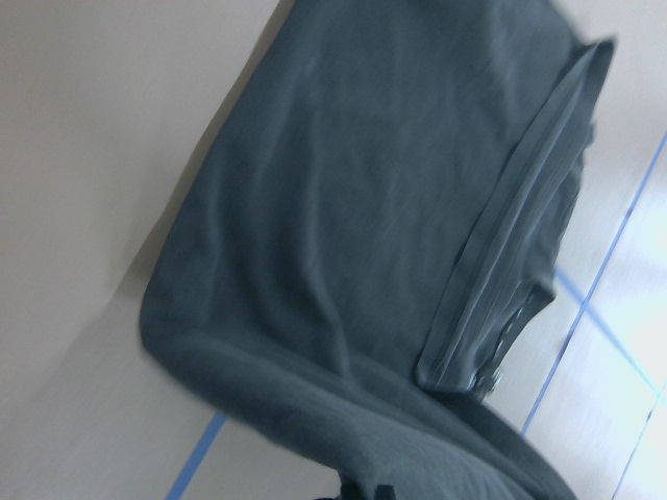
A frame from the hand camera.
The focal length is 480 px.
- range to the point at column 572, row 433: 626 mm
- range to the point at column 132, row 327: 263 mm
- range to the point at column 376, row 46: 317 mm
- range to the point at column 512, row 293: 441 mm
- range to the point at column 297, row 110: 293 mm
